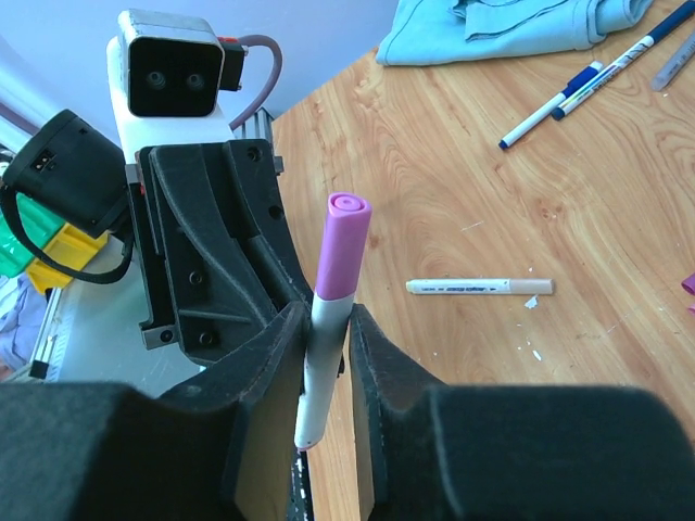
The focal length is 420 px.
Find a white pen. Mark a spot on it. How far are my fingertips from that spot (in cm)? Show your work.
Where the fingertips would meet: pixel (326, 313), depth ≈ 14.9 cm
White pen: pixel (420, 287), depth ≈ 38.0 cm
Ahead = object depth − fingertip depth = 38.0 − 14.9 = 23.1 cm
Right of the fingertips ≈ 7.5 cm
Down from the fingertips ≈ 0.7 cm
Total distance = √(ahead² + right² + down²) = √(23.1² + 7.5² + 0.7²) = 24.3 cm
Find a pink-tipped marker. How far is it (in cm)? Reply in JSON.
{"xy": [349, 216], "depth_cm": 10.8}
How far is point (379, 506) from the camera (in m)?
0.071
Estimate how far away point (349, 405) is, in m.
0.371
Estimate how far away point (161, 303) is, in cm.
20.7
